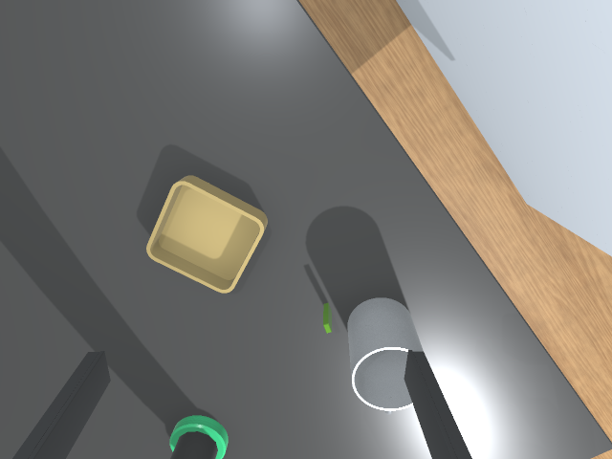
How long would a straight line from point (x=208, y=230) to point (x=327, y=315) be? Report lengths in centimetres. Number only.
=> 18.9
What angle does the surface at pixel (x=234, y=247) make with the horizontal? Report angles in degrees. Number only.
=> 0
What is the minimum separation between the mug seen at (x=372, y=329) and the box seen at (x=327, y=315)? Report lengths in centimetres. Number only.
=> 2.7
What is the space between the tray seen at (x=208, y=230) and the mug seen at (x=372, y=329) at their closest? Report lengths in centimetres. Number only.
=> 16.0
